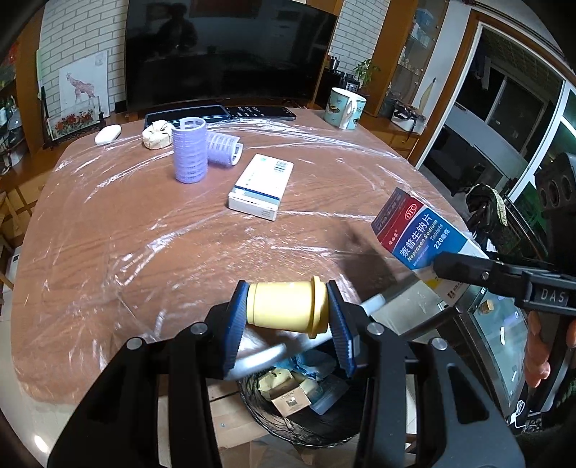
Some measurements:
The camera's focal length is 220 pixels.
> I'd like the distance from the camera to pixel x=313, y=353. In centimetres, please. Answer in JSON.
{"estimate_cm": 38.4}
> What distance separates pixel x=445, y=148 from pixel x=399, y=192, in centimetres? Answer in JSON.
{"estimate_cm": 343.3}
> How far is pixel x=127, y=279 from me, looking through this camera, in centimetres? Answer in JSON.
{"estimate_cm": 14.9}
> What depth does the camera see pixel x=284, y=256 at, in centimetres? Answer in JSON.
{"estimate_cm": 20.1}
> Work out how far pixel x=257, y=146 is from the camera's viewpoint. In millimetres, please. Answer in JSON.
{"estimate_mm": 320}
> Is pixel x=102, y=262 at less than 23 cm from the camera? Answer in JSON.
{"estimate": true}
